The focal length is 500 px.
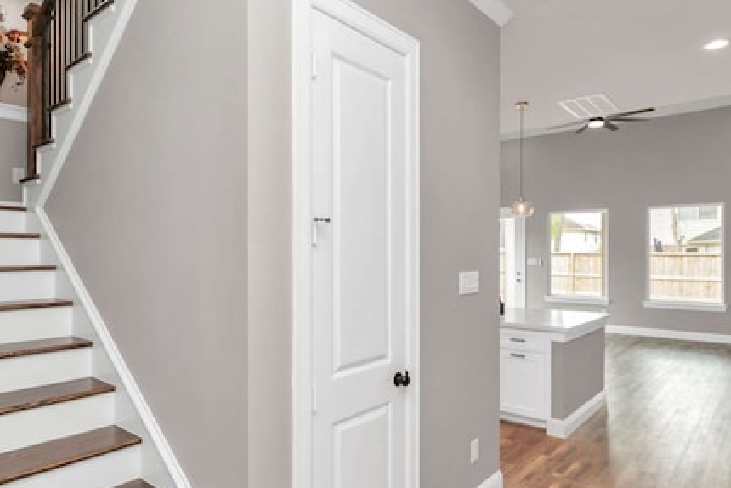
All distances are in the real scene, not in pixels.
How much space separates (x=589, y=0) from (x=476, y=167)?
1.36m

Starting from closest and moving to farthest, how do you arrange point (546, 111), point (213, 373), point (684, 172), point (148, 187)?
point (213, 373) < point (148, 187) < point (546, 111) < point (684, 172)

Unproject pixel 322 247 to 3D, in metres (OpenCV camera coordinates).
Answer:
(-0.16, 0.02, 1.89)

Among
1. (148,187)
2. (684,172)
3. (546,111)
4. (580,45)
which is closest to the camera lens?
(148,187)

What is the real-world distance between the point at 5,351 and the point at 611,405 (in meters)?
4.72

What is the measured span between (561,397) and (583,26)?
2757 millimetres

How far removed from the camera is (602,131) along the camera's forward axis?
28.0ft

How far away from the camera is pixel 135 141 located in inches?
86.4

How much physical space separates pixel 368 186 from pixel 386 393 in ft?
2.96

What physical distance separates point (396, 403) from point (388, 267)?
62 cm

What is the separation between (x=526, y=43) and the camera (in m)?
3.87

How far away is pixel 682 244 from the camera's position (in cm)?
797

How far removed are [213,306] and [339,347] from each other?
512 millimetres

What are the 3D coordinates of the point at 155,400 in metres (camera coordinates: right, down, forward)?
(-0.85, 0.63, 2.01)

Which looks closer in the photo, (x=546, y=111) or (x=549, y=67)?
(x=549, y=67)

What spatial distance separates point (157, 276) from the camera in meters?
2.02

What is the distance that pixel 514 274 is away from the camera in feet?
31.2

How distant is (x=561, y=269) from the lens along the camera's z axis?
908 cm

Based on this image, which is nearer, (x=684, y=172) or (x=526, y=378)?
(x=526, y=378)

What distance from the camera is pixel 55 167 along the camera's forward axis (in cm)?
280

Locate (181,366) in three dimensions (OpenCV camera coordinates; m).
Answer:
(-0.70, 0.47, 1.90)

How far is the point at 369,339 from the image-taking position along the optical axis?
2.09m

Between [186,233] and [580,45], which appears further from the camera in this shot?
[580,45]
